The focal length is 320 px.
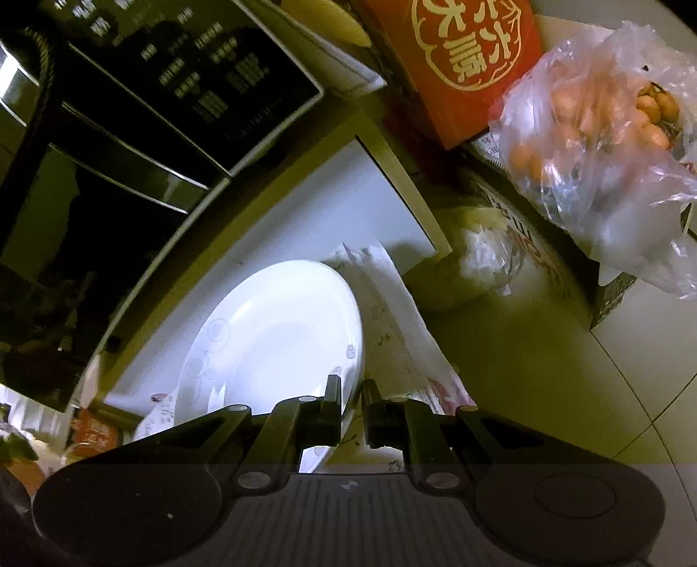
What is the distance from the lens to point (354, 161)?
0.253m

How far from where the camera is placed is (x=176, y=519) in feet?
0.130

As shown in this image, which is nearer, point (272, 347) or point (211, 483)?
point (211, 483)

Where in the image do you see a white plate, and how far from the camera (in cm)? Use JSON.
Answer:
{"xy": [279, 336], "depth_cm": 20.4}

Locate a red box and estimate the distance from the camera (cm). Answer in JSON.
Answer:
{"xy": [471, 61], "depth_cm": 28.7}

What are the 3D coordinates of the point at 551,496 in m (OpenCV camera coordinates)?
(0.038, 0.036, 0.044)

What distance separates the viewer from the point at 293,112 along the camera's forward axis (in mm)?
167

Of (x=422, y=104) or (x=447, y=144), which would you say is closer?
(x=422, y=104)

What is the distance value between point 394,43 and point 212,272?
0.307 m

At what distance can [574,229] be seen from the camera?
0.240 m

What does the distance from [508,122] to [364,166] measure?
19.7 centimetres

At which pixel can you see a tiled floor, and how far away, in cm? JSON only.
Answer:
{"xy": [566, 371], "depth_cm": 39.3}

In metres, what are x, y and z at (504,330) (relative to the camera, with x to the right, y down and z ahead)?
(0.249, 0.040, 0.477)

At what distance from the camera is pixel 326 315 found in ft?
0.606

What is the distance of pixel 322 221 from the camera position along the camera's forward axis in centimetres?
28.4

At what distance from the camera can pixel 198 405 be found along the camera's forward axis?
19.9 cm

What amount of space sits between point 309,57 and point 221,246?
176 millimetres

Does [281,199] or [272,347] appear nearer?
[272,347]

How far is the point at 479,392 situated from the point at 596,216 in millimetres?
325

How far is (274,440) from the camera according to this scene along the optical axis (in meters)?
0.069
